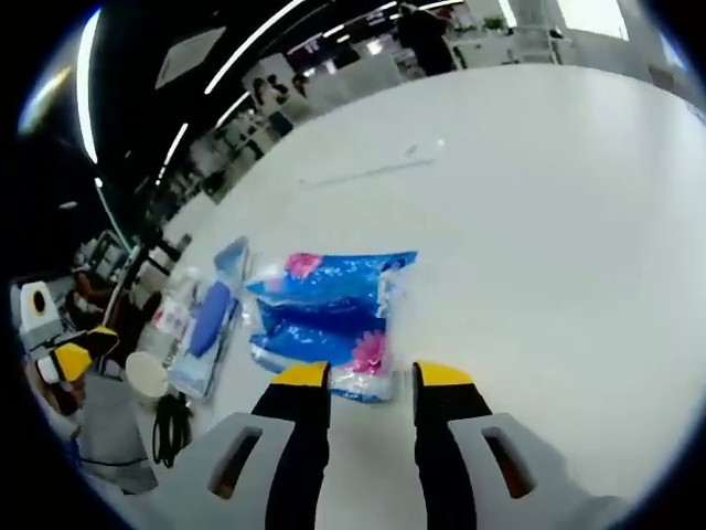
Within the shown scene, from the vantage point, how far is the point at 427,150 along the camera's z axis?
10.33 inches

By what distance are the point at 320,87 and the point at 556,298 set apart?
1101 millimetres

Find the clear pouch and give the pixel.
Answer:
(210, 326)

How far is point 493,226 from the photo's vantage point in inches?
6.08

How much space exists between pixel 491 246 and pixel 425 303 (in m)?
0.061

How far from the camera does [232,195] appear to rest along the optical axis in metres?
0.648

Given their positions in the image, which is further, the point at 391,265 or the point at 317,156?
the point at 317,156

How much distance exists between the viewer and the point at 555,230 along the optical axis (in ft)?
0.412

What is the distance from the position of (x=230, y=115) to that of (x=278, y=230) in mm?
4480

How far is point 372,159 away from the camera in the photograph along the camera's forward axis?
1.022 feet

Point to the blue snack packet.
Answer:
(325,315)

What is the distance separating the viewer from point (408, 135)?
0.316 meters

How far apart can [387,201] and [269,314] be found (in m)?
0.154

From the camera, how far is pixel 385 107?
487 millimetres

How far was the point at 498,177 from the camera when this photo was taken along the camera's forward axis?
0.597ft

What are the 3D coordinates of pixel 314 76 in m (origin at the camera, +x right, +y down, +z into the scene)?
(-0.760, -2.691, 2.656)

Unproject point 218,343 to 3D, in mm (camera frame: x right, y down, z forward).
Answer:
(-156, 92, 200)

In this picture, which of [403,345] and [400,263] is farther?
[400,263]

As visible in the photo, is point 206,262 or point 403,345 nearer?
point 403,345
